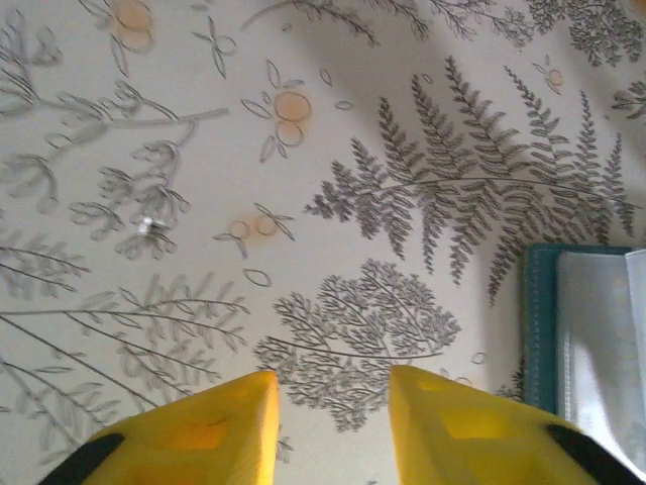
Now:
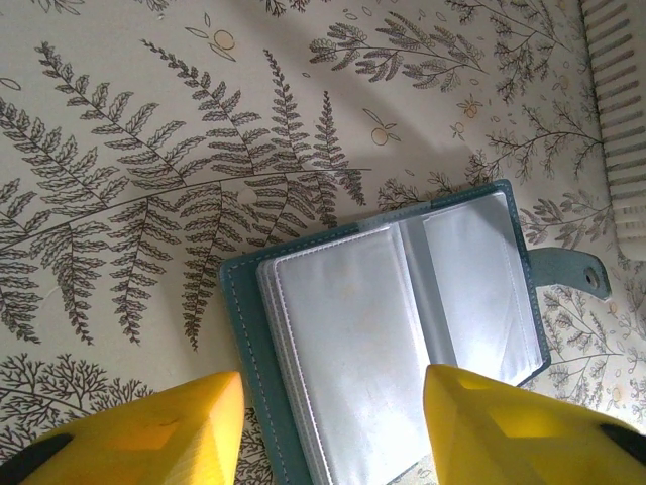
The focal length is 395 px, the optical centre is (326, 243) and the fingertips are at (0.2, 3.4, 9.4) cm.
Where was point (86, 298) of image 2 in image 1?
[435, 239]
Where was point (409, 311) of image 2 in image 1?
out of view
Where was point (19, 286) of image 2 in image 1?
[402, 215]
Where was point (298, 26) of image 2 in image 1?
[608, 78]
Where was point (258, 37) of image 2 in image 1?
[579, 80]
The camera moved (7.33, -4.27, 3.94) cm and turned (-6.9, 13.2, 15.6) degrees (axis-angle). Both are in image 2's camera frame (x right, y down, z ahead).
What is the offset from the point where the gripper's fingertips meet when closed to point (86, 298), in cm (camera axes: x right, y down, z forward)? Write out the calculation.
In image 1: (435, 239)
Lens distortion: small
Without the rotation = (435, 239) rotated by (6.9, -13.2, -15.6) degrees = (332, 176)
Disparity in x = 332 − 86 = 246 px
Pixels from centre = 332 − 326 = 6 px
Depth = (focal length × move right − pixels from centre × move ahead) ÷ disparity = (395 × 7.33 − 6 × 3.94) ÷ 246 = (2895.35 − 23.64) ÷ 246 = 2871.71 ÷ 246 = 11.7 cm
Right of the camera = (x − centre x) × depth ÷ focal length = (86 − 326) × 11.7 ÷ 395 = -7.1 cm
Down from the camera = (y − centre y) × depth ÷ focal length = (298 − 243) × 11.7 ÷ 395 = 1.6 cm
Offset = (right, down, depth) − fingertips = (-7.1, 1.6, 11.7) − (0.2, 3.4, 9.4) = (-7.3, -1.8, 2.3) cm
Between the fingers? no
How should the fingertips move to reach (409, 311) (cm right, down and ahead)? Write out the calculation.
In image 1: out of view, so can't triangulate
Estimated depth ≈ 15.9 cm
Right of the camera = (x − centre x) × depth ÷ focal length = (409 − 326) × 15.9 ÷ 395 = 3.3 cm
Down from the camera = (y − centre y) × depth ÷ focal length = (311 − 243) × 15.9 ÷ 395 = 2.7 cm
Offset = (right, down, depth) − fingertips = (3.3, 2.7, 15.9) − (0.2, 3.4, 9.4) = (3.1, -0.7, 6.5) cm
Between the fingers? no
